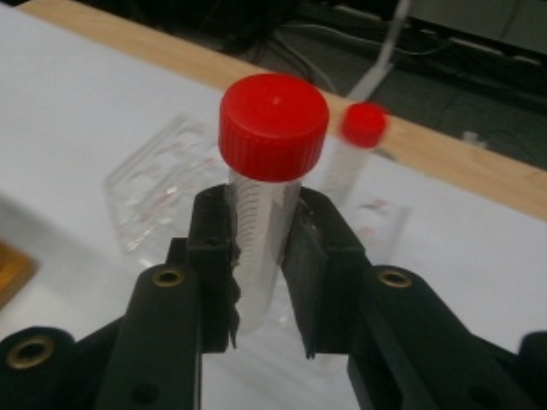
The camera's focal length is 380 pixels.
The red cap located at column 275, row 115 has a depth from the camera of 57 mm.
